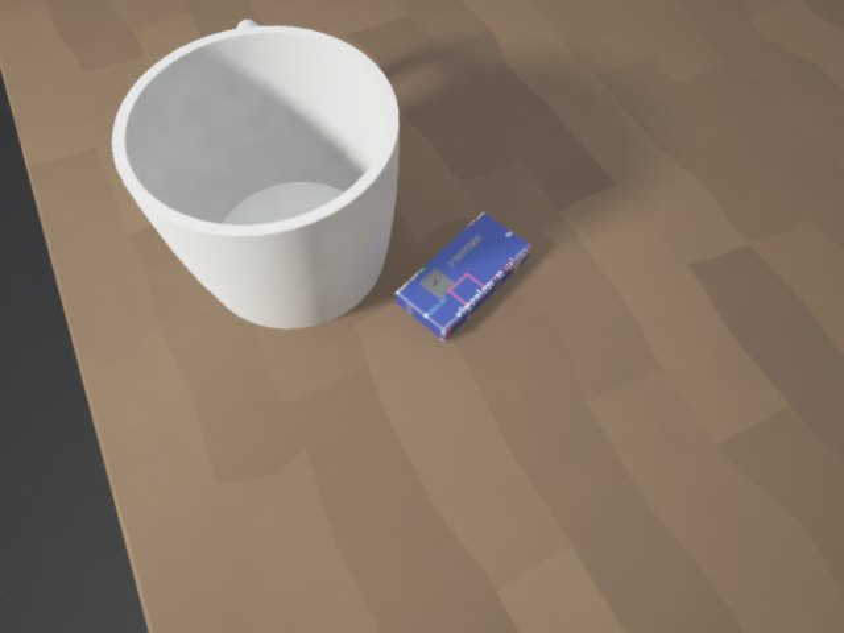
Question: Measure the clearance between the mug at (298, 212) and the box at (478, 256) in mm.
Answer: approximately 12 millimetres

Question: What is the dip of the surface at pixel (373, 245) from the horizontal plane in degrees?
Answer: approximately 85 deg

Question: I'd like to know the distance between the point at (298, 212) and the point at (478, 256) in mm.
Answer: approximately 89 millimetres

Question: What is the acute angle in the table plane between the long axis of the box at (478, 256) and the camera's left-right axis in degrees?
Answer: approximately 48 deg

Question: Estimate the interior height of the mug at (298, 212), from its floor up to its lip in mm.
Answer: approximately 78 millimetres

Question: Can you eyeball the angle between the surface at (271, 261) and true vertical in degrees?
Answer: approximately 2 deg

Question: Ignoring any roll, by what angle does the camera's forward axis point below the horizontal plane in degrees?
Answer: approximately 63 deg

